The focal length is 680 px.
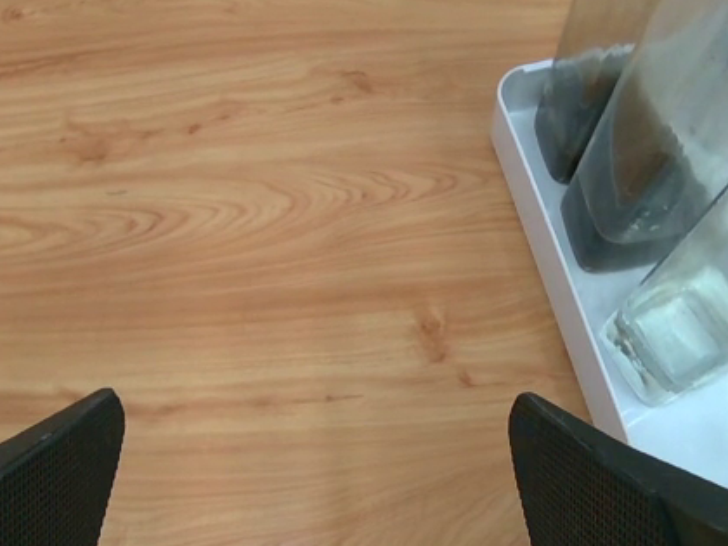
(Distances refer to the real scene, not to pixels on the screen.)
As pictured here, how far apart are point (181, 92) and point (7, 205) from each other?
0.452 ft

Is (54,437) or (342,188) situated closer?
(54,437)

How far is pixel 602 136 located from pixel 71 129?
338 millimetres

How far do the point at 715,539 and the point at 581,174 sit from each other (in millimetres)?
306

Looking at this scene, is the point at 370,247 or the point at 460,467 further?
the point at 370,247

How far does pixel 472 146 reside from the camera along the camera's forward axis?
43.3 cm

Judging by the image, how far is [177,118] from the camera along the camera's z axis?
0.454 metres

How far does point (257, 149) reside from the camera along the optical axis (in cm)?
44.1

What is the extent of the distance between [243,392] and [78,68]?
26.9 cm

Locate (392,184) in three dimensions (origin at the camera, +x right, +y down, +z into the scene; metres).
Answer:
(0.017, -0.054, 0.425)

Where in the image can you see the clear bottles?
(704, 97)

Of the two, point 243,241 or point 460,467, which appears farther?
point 243,241

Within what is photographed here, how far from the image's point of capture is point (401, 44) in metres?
0.466

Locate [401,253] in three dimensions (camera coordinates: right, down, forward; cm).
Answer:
(2.2, -1.1, 40.7)

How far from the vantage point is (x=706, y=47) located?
0.247 m

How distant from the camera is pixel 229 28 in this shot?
18.91 inches

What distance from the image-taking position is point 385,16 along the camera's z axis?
18.74 inches

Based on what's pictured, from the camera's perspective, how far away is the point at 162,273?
0.410 meters
